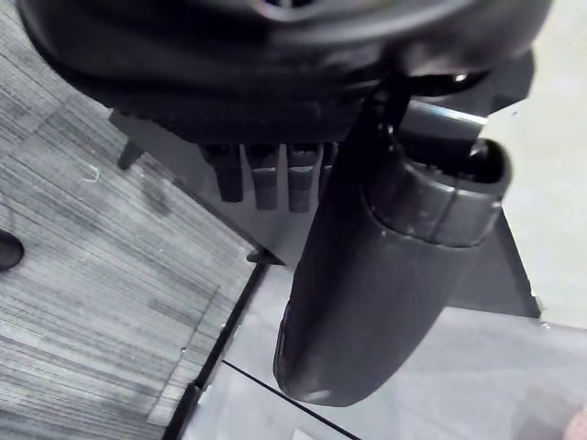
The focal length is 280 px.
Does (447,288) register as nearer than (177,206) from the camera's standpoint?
Yes

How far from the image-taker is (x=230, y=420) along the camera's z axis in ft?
1.960

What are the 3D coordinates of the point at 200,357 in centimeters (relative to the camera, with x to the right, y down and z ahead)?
(-27.4, 32.6, 71.4)

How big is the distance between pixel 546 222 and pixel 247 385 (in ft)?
2.082

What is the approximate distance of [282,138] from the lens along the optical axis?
80 mm

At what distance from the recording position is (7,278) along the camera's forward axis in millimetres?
482

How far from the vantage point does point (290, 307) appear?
0.256ft

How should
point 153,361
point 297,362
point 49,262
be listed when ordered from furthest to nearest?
point 153,361 > point 49,262 > point 297,362

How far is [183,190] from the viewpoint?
695 mm

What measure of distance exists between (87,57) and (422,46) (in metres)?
0.054

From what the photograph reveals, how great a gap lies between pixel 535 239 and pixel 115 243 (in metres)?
0.700

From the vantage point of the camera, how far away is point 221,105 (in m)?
0.056

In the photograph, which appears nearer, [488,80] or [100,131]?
[488,80]

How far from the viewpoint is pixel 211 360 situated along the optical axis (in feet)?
2.396

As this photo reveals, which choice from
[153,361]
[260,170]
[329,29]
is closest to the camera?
[329,29]

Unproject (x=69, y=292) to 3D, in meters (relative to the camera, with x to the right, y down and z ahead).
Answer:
(-0.465, 0.121, 0.540)

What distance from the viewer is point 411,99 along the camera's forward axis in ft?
0.154

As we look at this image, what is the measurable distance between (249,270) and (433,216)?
80.7cm

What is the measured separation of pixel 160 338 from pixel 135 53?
0.742 metres

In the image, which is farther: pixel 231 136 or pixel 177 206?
pixel 177 206

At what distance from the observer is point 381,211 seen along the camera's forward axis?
0.049 metres

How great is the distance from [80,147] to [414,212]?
710 millimetres

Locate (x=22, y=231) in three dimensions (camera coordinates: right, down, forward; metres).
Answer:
(-0.516, 0.001, 0.496)
